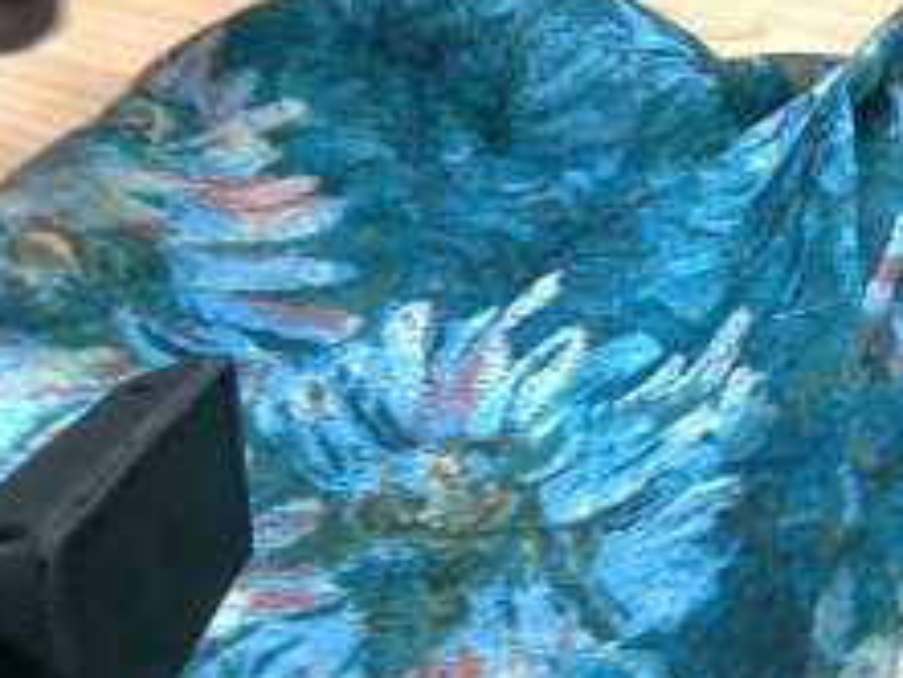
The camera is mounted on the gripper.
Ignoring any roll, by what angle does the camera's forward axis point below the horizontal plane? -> 47°
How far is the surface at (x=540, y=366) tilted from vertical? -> 83°
